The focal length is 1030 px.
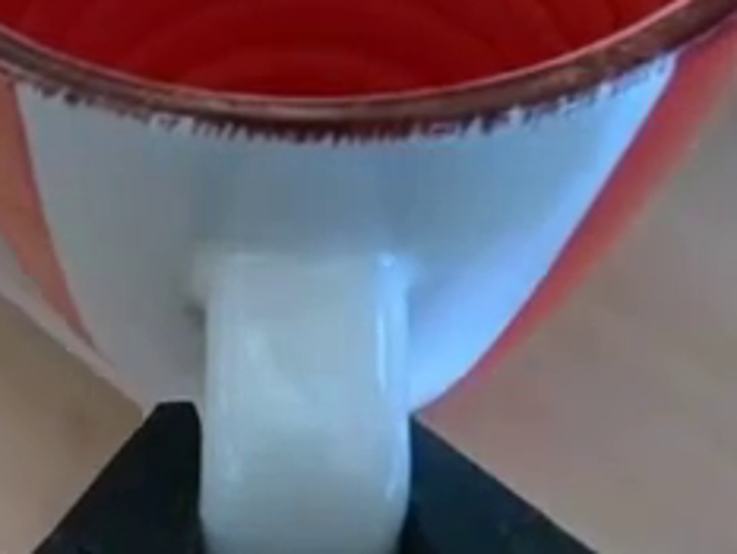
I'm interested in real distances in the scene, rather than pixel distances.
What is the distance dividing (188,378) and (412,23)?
7.3 centimetres

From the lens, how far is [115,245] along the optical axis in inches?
3.72

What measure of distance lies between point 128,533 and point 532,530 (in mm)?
30

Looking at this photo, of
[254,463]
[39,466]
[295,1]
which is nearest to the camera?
[254,463]

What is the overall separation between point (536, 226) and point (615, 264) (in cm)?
10.2

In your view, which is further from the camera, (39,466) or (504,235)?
(39,466)

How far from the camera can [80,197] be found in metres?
0.09

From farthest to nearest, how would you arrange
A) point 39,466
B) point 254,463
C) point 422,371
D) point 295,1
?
point 39,466 > point 295,1 > point 422,371 > point 254,463

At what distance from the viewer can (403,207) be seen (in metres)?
0.09

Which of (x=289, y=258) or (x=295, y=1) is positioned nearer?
(x=289, y=258)

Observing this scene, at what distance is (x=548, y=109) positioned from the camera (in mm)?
83

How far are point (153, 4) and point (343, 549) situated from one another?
0.09 metres

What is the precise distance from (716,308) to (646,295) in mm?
11

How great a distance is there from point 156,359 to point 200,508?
2.8 centimetres

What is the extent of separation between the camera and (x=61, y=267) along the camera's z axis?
4.06 inches

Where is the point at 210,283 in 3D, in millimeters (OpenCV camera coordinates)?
(-14, 1, 91)

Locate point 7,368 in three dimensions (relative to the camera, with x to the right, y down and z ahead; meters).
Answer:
(-0.081, 0.021, 0.222)

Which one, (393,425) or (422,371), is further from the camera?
(422,371)

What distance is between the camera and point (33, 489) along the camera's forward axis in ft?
0.68

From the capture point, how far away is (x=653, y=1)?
128 millimetres

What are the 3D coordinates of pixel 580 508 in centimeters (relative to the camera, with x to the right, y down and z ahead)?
(3.2, 3.6, 17.0)

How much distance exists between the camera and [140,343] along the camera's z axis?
106 mm

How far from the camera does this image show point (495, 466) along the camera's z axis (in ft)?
0.56
